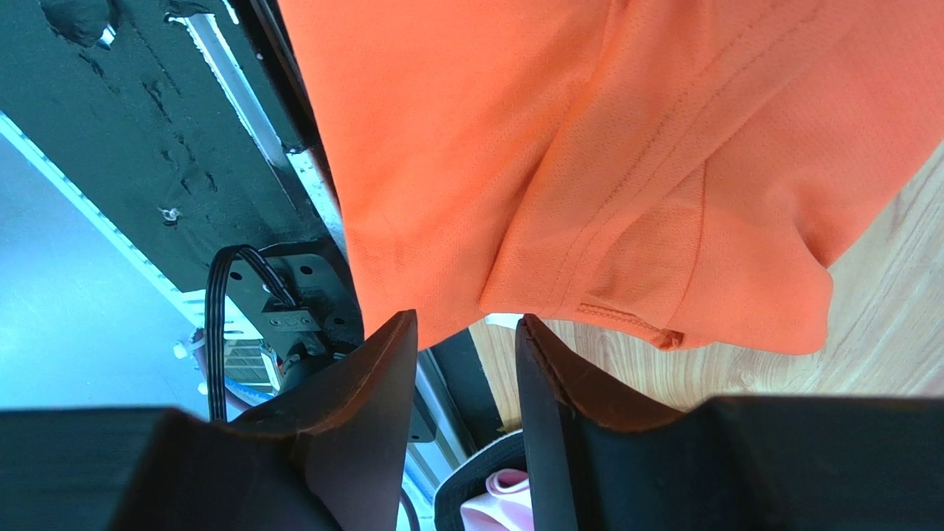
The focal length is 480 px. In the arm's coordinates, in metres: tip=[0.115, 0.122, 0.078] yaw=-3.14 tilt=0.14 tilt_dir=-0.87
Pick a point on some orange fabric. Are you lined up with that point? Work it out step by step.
Orange fabric: at (617, 163)
Spot straight below the gripper: (477, 203)
Gap right in the image: about 0.051 m
Gap up in the image: about 0.021 m
Image right, in the arm's axes = (cos(yaw), sin(yaw)) = (cos(-3.14), sin(-3.14)) = (-1.000, -0.002)
Image up, in the arm's axes = (-sin(yaw), cos(yaw)) = (0.002, -1.000)
Move = gap right * image right + gap up * image up = 0.051 * (-1.000, -0.002) + 0.021 * (0.002, -1.000) = (-0.051, -0.021) m
Goal = tip + move = (0.115, 0.122) + (-0.051, -0.021) = (0.064, 0.101) m
Length of the move = sqrt((-0.051)^2 + (-0.021)^2) = 0.055 m
Lined up (within 0.02 m)? 0.055 >= 0.02, so no
